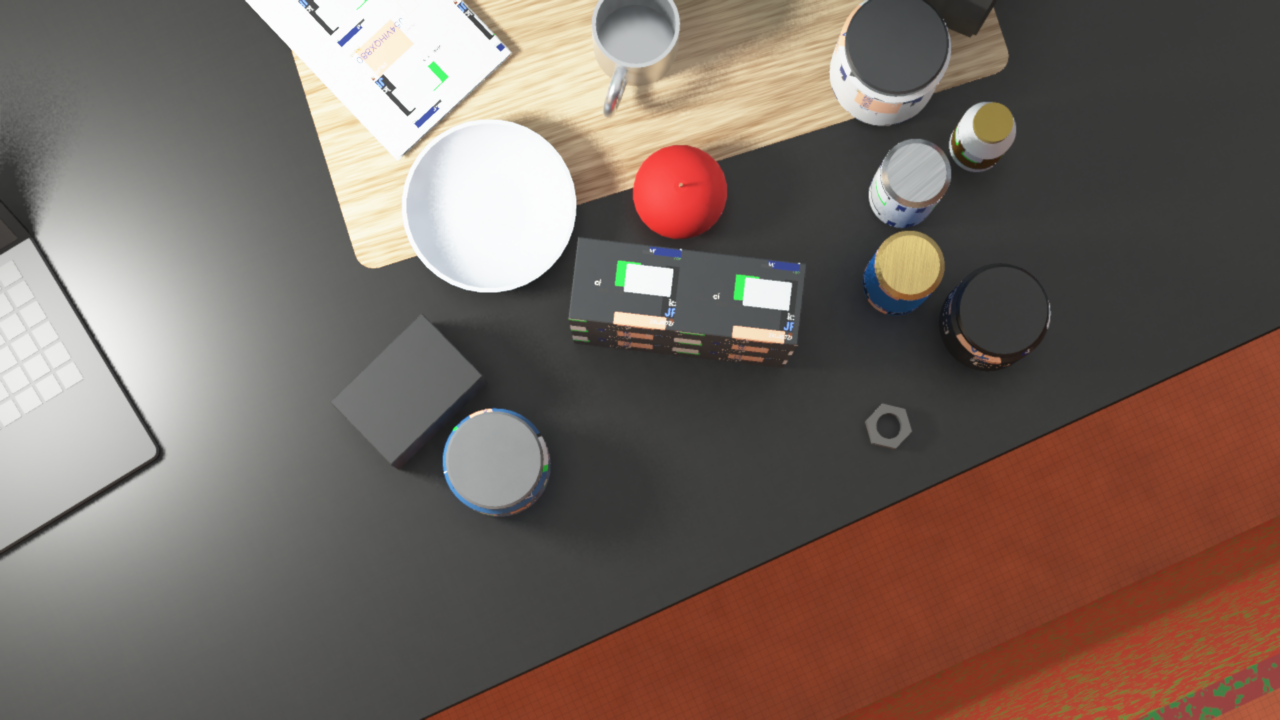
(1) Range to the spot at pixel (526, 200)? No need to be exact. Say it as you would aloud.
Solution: Two hundred fifty-one centimetres
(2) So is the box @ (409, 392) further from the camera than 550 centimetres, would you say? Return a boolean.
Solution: False
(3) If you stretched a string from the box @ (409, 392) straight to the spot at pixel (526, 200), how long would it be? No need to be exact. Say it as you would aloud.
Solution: Twenty centimetres
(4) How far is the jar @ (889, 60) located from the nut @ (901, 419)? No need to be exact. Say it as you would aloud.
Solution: Twenty-nine centimetres
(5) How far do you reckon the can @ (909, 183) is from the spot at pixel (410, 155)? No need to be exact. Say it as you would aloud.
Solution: Forty-one centimetres
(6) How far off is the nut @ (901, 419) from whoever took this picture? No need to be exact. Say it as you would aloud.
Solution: Two hundred forty-eight centimetres
